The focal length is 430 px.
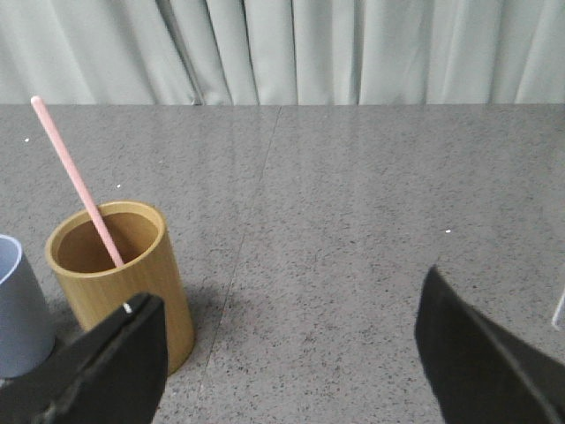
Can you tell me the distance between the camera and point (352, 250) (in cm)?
47.0

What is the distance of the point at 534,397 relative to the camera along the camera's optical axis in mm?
66

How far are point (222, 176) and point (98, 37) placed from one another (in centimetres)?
36.4

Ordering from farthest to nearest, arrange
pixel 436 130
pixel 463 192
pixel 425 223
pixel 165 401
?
pixel 436 130 → pixel 463 192 → pixel 425 223 → pixel 165 401

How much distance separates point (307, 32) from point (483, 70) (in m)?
0.29

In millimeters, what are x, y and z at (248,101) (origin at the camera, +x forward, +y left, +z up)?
(784, 56, 182)

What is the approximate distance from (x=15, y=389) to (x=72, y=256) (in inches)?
10.89

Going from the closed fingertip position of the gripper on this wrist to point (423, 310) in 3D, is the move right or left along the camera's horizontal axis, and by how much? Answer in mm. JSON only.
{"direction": "right", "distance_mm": 33}

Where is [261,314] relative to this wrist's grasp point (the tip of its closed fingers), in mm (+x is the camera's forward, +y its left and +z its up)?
(293, 20, -73)

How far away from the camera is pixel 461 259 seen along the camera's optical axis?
45.1cm

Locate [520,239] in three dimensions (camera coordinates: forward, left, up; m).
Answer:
(0.469, -0.257, -0.040)

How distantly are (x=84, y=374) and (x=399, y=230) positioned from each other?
17.67 inches

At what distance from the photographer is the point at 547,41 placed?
0.66 metres

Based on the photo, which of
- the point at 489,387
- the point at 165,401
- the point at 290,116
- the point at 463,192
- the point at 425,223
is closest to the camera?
the point at 489,387

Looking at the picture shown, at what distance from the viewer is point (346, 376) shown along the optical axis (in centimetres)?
35.3

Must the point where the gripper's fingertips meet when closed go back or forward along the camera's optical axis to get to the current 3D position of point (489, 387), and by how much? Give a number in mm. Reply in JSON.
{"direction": "back", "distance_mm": 38}

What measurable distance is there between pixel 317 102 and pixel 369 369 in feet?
1.71

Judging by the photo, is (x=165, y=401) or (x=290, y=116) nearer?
(x=165, y=401)

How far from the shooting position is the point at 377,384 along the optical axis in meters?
0.35

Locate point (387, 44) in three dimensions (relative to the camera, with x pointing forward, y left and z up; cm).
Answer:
(70.0, -17.2, 25.2)

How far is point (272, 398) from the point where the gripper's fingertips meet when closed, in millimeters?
257

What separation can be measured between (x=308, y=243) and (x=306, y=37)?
37.9 centimetres

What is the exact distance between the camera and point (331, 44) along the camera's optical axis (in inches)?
28.51

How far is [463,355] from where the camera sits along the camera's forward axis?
0.291ft

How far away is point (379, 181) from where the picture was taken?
0.57m

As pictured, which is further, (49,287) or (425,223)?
(425,223)

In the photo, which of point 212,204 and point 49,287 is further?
point 212,204
